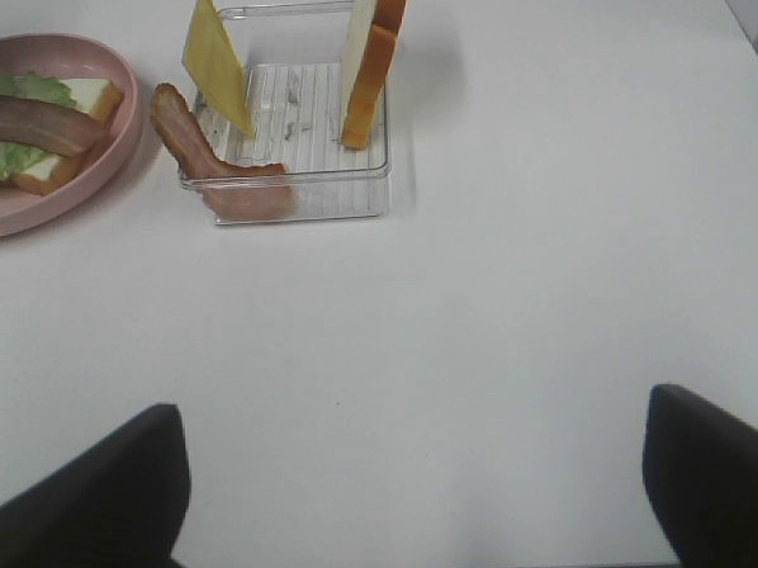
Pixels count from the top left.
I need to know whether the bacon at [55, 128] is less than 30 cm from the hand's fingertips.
no
